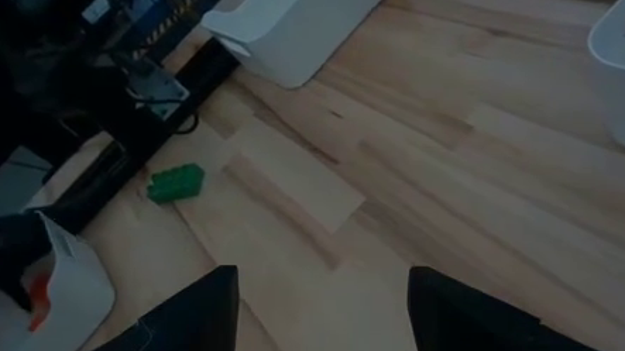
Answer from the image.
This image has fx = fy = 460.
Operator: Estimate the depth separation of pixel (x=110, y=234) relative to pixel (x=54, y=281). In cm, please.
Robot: 13.1
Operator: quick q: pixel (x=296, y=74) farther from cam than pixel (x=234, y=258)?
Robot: yes
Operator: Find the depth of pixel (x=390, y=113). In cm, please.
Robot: 42.7
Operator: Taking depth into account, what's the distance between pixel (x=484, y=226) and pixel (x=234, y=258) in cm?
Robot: 21.8
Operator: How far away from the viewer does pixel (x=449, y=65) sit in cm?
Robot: 42.5
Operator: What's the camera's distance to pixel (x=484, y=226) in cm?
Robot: 32.2
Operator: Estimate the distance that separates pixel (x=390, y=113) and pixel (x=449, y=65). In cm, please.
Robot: 6.7
